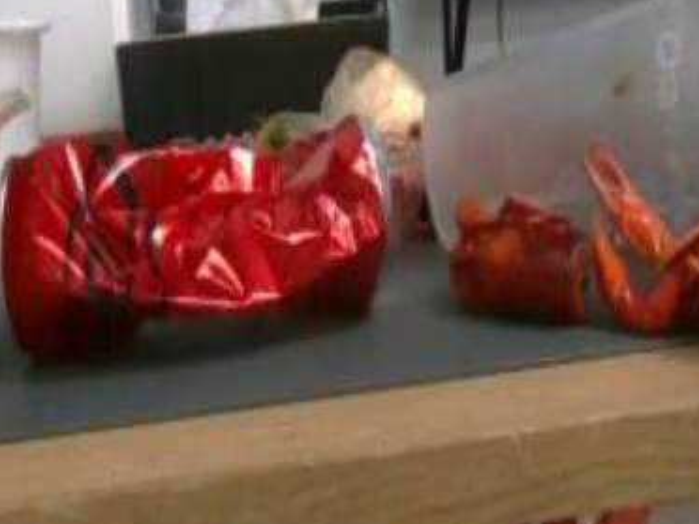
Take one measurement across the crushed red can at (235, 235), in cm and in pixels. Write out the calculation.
Actual size: about 12.9 cm
Opposite edges: (1, 251), (385, 226)
Size in the image = sqrt((385 - 1)^2 + (251 - 226)^2) = 385 px
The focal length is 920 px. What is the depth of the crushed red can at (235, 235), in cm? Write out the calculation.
Distance = focal length * actual size / size in the image = 920 * 12.9 / 385 = 30.8 cm
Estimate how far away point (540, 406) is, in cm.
25.5
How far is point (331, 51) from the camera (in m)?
0.781
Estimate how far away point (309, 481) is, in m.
0.239
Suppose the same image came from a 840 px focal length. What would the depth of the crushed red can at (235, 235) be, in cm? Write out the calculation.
Distance = focal length * actual size / size in the image = 840 * 12.9 / 385 = 28.1 cm
